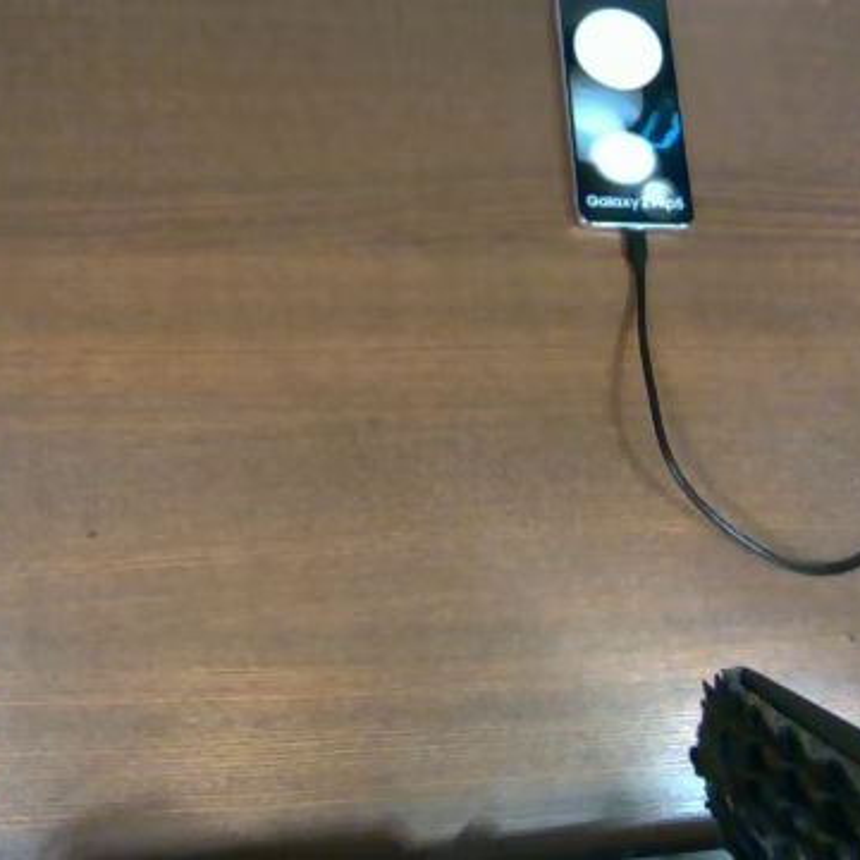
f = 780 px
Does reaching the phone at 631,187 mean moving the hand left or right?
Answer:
right
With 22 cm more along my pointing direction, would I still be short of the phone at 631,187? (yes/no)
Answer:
Yes.
